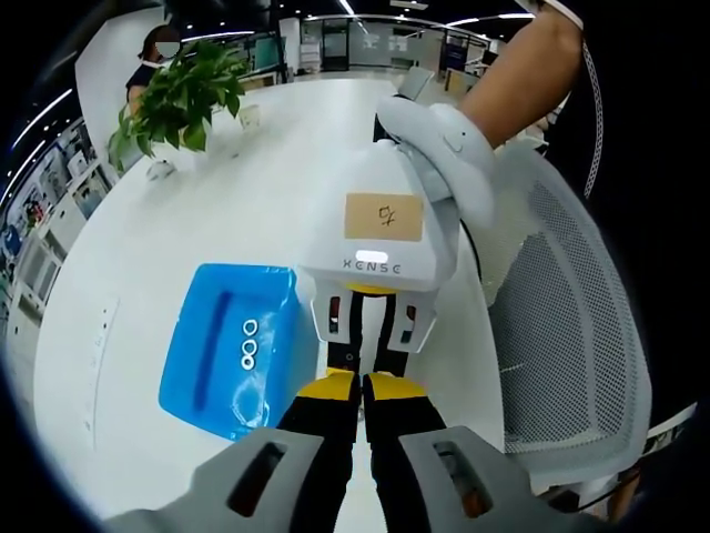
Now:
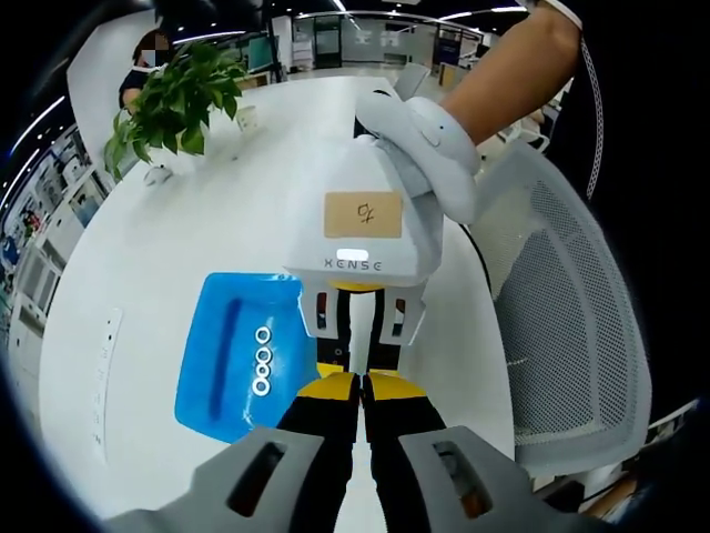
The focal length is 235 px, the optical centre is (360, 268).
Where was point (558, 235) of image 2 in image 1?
[556, 238]
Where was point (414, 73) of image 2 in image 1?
[417, 77]
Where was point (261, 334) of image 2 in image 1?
[248, 326]
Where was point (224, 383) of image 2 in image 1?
[210, 374]
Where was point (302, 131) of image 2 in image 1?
[304, 131]
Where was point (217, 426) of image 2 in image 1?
[202, 416]
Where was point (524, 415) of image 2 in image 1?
[517, 423]
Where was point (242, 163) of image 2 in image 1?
[243, 161]
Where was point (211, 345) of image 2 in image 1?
[199, 336]
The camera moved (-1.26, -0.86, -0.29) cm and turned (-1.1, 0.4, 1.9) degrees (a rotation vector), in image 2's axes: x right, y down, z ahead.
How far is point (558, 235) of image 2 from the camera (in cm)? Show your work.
Same point in image 1: (556, 238)
Lens distortion: too large to triangulate
Estimated depth: about 22.7 cm
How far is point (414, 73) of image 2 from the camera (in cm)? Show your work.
Same point in image 1: (417, 77)
Lens distortion: too large to triangulate
Estimated depth: about 76.5 cm
